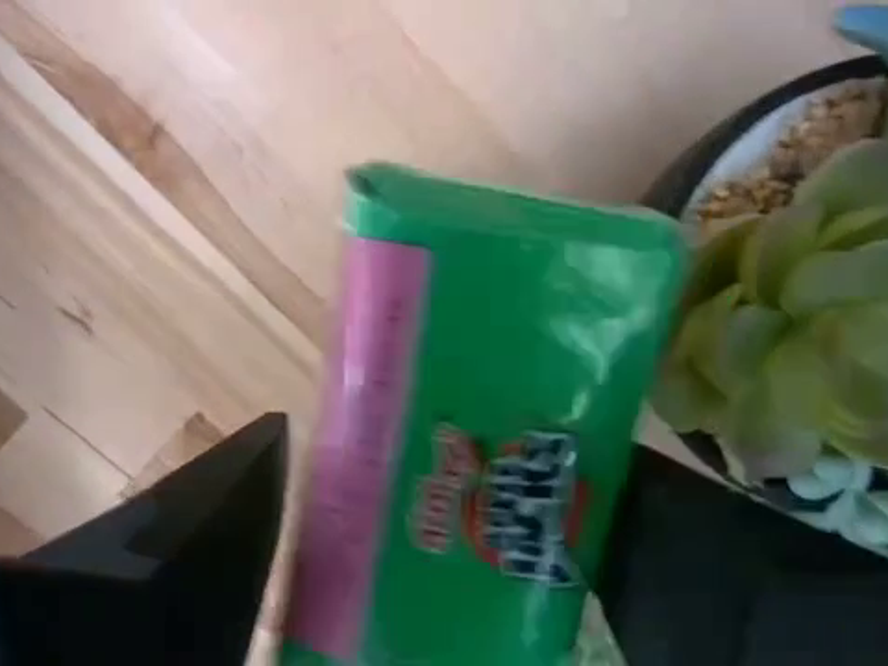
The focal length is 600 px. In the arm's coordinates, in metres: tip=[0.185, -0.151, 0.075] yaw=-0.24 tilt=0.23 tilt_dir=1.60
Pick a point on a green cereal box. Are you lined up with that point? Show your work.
Green cereal box: at (500, 426)
Going straight down, the gripper lands at: (430, 442)
Offset right in the picture ≈ 0.009 m
Offset up in the picture ≈ 0.011 m
Picture right, in the arm's axes = (cos(yaw), sin(yaw)) = (cos(-0.24), sin(-0.24)) = (0.971, -0.238)
Picture up, in the arm's axes = (-sin(yaw), cos(yaw)) = (0.238, 0.971)
Move = offset right × picture right + offset up × picture up = 0.009 × (0.971, -0.238) + 0.011 × (0.238, 0.971) = (0.011, 0.009) m
New position = tip + move = (0.185, -0.151) + (0.011, 0.009) = (0.196, -0.142) m
Distance to move = √(0.011² + 0.009²) = 0.014 m
Lined up (within 0.02 m)? 0.014 < 0.02, so yes
